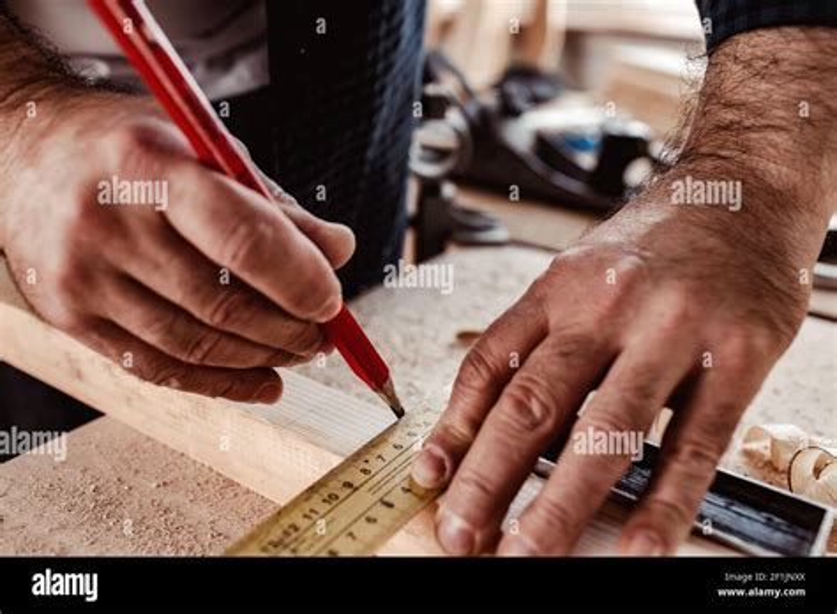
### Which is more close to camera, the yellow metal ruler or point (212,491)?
the yellow metal ruler

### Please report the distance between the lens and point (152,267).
40.6 centimetres

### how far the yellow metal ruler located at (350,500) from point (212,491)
10.3 centimetres

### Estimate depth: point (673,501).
39.1 centimetres

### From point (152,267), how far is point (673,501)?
18.8 centimetres

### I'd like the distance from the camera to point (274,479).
48.9 centimetres

